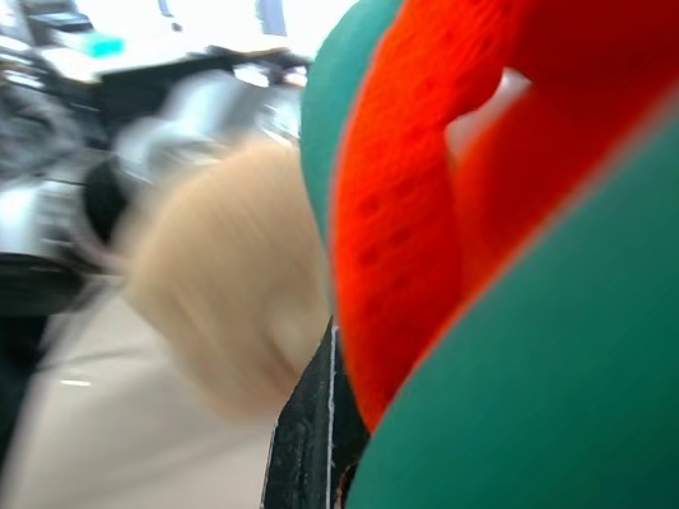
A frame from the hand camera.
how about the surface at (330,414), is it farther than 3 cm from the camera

yes

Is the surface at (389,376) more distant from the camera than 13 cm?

no

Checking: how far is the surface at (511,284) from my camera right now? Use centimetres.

6 cm

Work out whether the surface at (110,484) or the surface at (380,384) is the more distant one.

the surface at (110,484)

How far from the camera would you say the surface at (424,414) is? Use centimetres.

6 cm

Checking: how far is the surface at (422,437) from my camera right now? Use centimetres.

5 cm

